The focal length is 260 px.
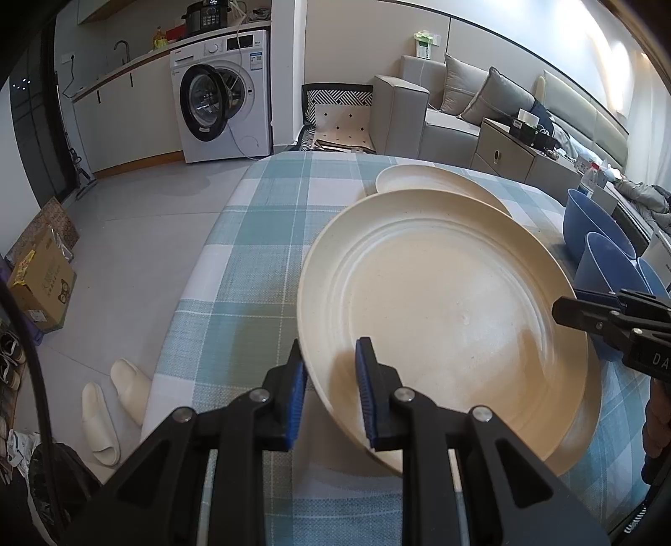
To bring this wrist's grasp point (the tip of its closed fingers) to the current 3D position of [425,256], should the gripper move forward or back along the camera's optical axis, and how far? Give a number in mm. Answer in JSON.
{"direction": "forward", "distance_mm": 41}

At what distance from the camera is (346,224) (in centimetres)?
15.9

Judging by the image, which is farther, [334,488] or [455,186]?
[455,186]

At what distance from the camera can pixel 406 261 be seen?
16.7 cm

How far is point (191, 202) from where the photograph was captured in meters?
1.13

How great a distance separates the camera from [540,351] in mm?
131

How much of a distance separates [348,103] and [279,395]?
2067 millimetres

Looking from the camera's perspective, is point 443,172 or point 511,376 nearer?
point 511,376

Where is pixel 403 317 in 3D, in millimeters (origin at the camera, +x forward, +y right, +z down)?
(146, 41, 23)

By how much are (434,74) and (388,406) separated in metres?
2.01

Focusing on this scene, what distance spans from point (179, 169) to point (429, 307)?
182.1 centimetres

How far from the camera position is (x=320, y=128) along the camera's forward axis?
1.79 meters

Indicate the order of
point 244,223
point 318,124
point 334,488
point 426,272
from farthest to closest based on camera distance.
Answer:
point 318,124 > point 244,223 > point 426,272 > point 334,488

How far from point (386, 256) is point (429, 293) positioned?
37 millimetres

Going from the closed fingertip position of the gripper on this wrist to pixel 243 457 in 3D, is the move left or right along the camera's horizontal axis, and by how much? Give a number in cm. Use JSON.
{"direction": "left", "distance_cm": 2.2}

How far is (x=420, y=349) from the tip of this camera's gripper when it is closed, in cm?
5.0

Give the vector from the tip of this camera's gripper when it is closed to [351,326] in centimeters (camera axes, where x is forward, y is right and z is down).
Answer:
(0.7, 1.0, -0.9)

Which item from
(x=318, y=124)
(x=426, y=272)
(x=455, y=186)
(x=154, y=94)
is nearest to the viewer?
(x=426, y=272)

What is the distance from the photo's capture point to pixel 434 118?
3.859ft

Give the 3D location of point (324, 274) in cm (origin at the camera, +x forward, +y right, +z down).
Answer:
(14.4, -0.5, -0.3)

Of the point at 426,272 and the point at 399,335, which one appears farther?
the point at 426,272

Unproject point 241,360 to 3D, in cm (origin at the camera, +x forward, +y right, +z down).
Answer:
(17.2, -6.6, 5.9)

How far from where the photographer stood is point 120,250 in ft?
2.92

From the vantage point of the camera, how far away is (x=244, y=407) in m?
0.07

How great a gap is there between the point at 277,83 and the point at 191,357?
151.6 centimetres

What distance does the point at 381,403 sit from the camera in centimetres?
7.6

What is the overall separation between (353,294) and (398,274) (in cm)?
3.5
